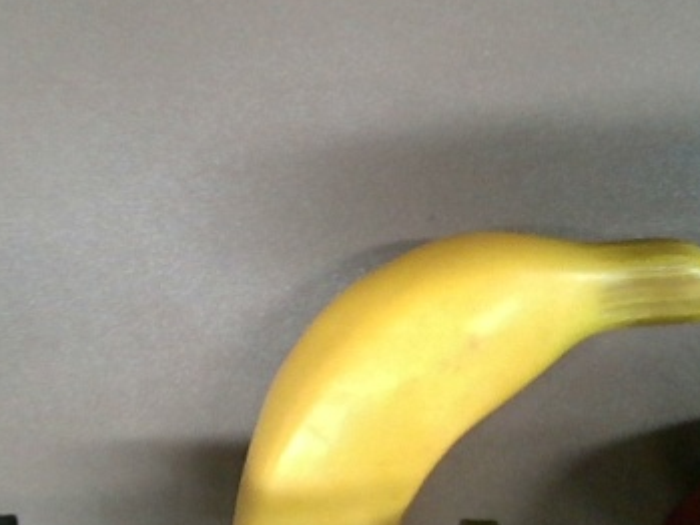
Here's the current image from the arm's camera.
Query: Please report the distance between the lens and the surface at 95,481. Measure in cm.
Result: about 18.9 centimeters
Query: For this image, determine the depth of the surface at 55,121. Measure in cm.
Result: about 18.5 centimeters
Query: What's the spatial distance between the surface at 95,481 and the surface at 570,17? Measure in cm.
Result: about 15.8 centimeters
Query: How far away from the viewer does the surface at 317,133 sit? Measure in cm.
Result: about 18.2 centimeters
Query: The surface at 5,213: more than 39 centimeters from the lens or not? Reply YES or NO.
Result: NO
